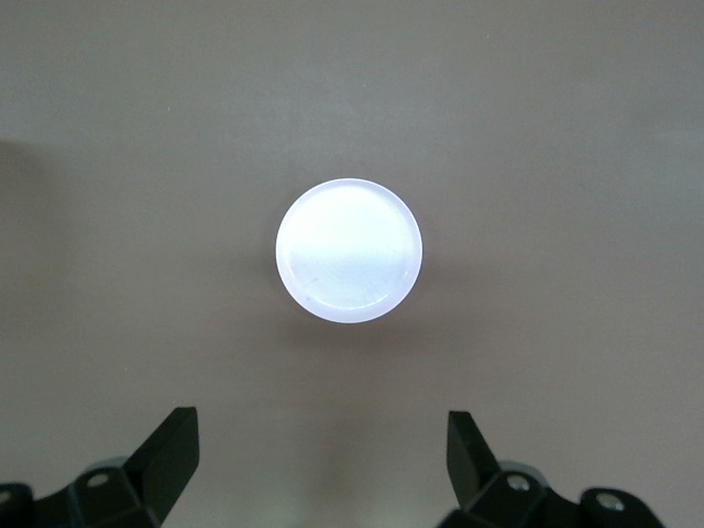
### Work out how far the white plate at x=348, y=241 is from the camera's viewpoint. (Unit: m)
0.545

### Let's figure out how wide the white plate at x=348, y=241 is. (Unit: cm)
18.3

